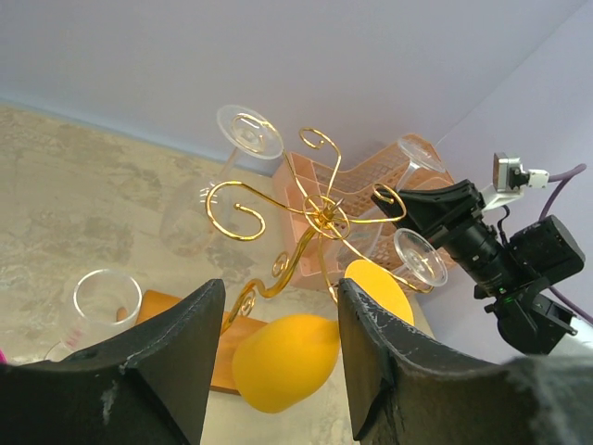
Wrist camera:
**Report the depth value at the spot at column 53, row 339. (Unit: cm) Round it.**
The camera is 44 centimeters from the spot at column 53, row 339.

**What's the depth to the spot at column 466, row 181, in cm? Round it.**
The spot at column 466, row 181 sits about 45 centimeters away.

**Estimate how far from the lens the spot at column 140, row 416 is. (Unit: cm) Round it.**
The spot at column 140, row 416 sits about 7 centimeters away.

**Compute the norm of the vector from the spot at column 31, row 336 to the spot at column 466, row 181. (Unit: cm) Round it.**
approx 57 centimeters

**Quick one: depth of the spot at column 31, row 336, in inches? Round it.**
I'd say 17 inches.

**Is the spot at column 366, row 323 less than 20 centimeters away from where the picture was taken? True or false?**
true

